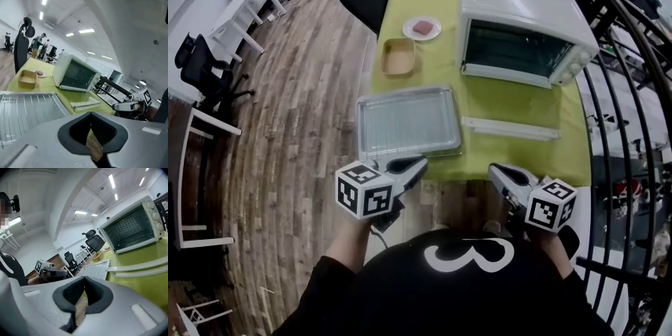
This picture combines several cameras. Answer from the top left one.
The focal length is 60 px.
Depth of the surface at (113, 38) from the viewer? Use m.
~1.349 metres
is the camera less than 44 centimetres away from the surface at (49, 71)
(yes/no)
no
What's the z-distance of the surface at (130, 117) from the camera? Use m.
~0.192 metres
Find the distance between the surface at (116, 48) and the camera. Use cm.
~173.4 centimetres
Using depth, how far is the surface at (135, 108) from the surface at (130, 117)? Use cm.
~5.8 centimetres
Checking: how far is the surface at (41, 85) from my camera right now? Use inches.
~14.4 inches
